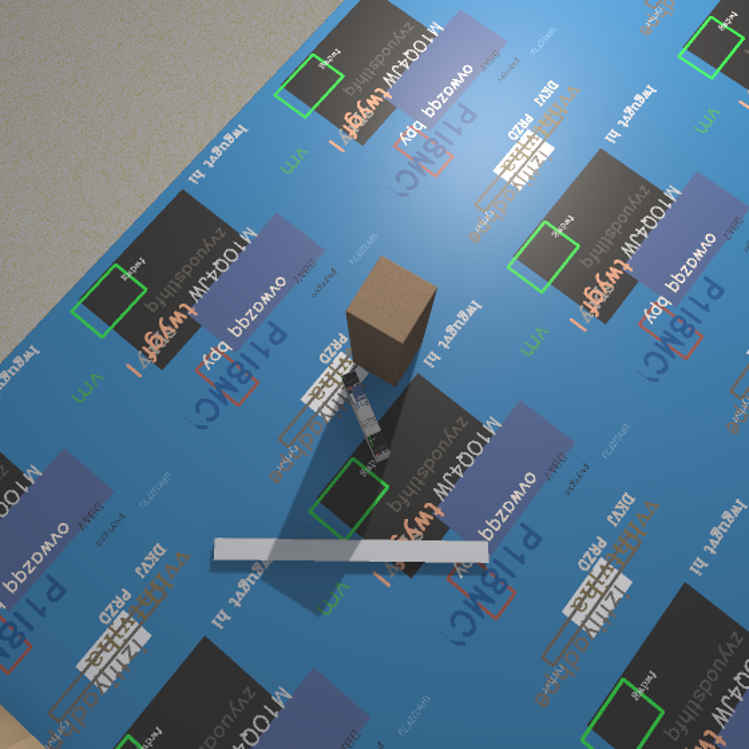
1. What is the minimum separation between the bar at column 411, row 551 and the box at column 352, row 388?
8 centimeters
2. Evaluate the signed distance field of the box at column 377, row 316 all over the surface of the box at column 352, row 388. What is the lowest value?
2 centimeters
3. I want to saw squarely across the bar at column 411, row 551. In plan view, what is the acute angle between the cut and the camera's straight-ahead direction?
1°
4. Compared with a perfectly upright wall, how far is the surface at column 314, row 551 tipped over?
90°
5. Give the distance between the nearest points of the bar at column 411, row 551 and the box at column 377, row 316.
17 centimeters
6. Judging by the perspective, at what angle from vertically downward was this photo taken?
12°
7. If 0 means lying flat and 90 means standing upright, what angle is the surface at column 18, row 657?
0°
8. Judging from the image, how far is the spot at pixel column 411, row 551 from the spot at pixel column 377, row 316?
28 centimeters
